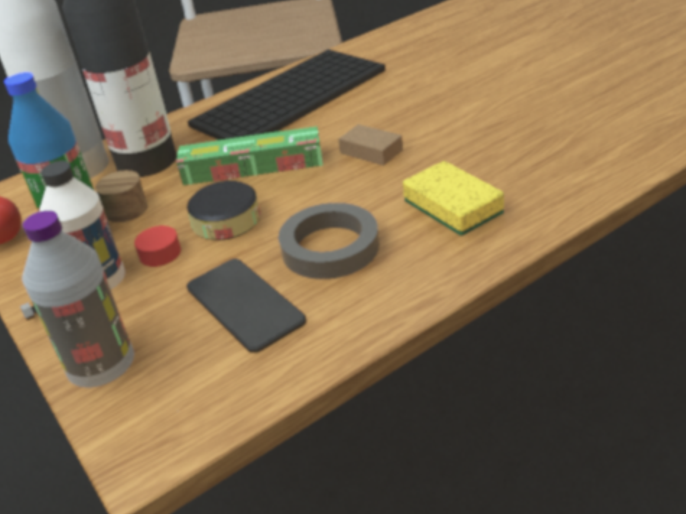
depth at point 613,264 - 70 inches
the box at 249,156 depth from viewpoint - 38 inches
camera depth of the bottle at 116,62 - 36 inches
